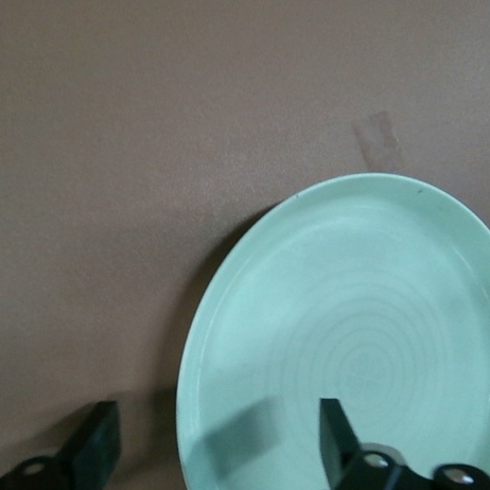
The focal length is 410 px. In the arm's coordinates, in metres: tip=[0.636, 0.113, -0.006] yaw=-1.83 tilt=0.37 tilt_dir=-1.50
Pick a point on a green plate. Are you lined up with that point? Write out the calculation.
Green plate: pixel (368, 294)
Going straight down, the gripper lands at: (220, 414)
Gap right in the picture ≈ 0.073 m
Gap up in the picture ≈ 0.045 m
Picture right, in the arm's axes = (cos(yaw), sin(yaw)) = (cos(-1.83), sin(-1.83)) = (-0.256, -0.967)
Picture up, in the arm's axes = (-sin(yaw), cos(yaw)) = (0.967, -0.256)
Move = gap right × picture right + gap up × picture up = 0.073 × (-0.256, -0.967) + 0.045 × (0.967, -0.256) = (0.025, -0.082) m
Goal = tip + move = (0.636, 0.113) + (0.025, -0.082) = (0.661, 0.031) m
Length of the move = √(0.025² + (-0.082)²) = 0.086 m
Lined up (within 0.02 m)? 0.086 ≥ 0.02, so no
